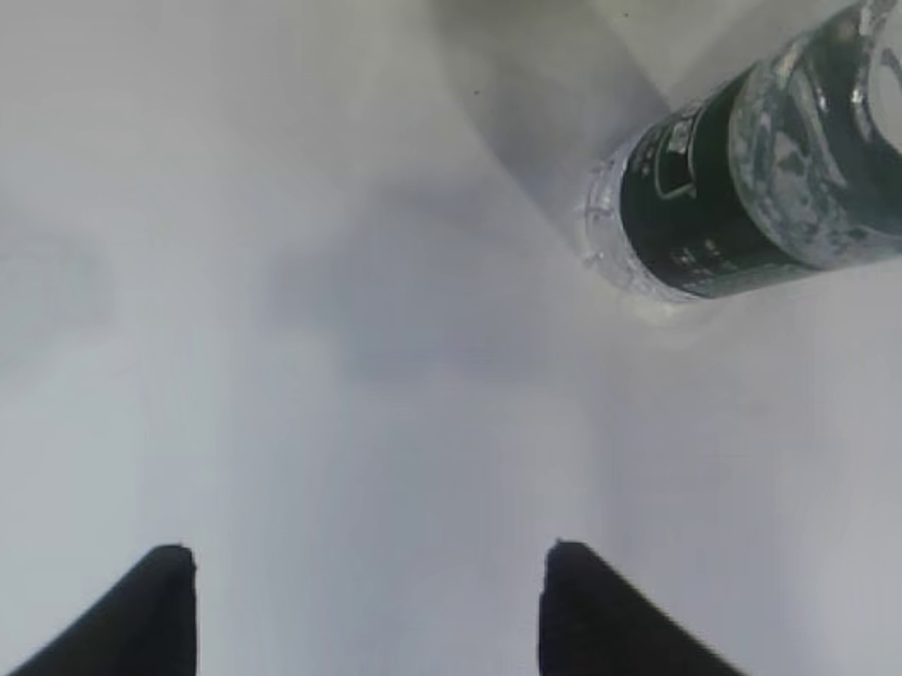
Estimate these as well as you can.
Prompt: How far up or down in the gripper frame must the TCP shift to be aligned with the bottle? (Unit: centimetres)
Response: 4.5cm up in the wrist view.

Prompt: i need the depth for the bottle
(Unit: centimetres)
Response: Maybe 19.1cm.

Prompt: Estimate the left/right move needed to align the gripper with the bottle. (Unit: centimetres)
Response: It's 8.9cm to the right.

